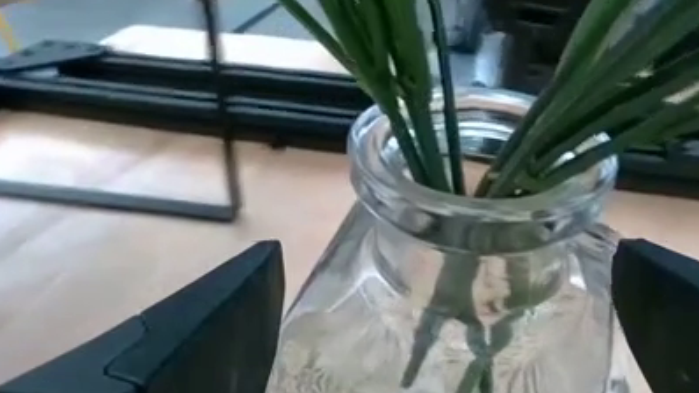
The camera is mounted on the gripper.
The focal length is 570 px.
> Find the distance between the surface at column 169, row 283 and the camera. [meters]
About 0.235 meters.
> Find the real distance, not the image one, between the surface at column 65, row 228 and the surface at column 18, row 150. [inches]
About 3.4 inches.
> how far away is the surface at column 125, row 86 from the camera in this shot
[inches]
About 13.6 inches.
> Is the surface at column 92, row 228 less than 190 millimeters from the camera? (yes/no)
No.
